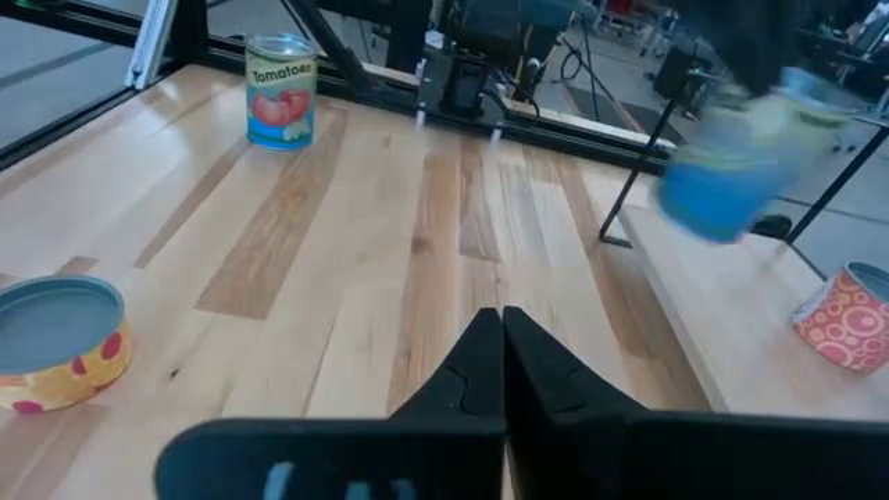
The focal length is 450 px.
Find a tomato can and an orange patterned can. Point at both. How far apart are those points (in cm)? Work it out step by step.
Tomato can: at (282, 68), depth ~ 42.4 cm
Orange patterned can: at (65, 338), depth ~ 22.7 cm
Difference in the image plane ~ 22.0 cm
Depth difference = 42.4 - 22.7 = 19.7 cm
Total distance = sqrt(difference in the image plane**2 + depth difference**2) = sqrt(22.0**2 + 19.7**2) = 29.5 cm
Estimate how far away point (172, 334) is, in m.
0.273
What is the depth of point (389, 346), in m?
0.308
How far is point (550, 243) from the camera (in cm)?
46.0
